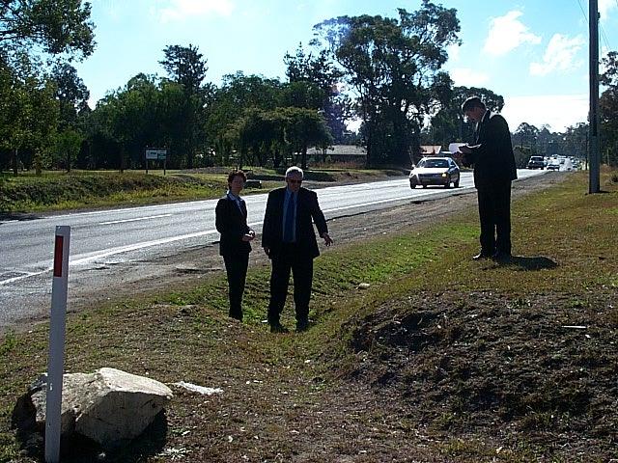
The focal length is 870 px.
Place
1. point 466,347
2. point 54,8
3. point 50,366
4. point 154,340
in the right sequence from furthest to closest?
point 54,8, point 154,340, point 466,347, point 50,366

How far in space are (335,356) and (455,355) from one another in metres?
1.43

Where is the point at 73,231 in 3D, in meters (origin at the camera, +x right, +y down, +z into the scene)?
(-5.34, 0.01, 19.73)

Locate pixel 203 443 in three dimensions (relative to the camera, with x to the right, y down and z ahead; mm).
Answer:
(-610, 1222, 5008)

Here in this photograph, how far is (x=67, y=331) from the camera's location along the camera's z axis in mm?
8109

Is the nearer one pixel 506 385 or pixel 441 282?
pixel 506 385

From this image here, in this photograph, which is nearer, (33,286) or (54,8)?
(33,286)

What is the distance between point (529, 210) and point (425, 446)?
20024 millimetres

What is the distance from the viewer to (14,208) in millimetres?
29734

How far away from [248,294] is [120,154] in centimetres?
6323

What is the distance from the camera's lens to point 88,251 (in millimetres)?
16125

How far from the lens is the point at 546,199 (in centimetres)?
3055

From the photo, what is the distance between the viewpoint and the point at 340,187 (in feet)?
157

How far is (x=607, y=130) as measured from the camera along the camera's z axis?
74.8 metres

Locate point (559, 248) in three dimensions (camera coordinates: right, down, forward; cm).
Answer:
(306, 21, 1059)

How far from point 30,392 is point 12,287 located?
6.94 metres

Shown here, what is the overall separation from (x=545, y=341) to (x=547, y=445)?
1014 millimetres

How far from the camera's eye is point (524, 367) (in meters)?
5.46

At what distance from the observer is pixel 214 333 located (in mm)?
8062

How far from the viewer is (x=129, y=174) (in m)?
40.7

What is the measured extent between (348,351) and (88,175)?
33035mm

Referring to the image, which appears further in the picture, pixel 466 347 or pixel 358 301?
pixel 358 301

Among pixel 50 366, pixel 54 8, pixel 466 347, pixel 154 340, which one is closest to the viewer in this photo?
pixel 50 366
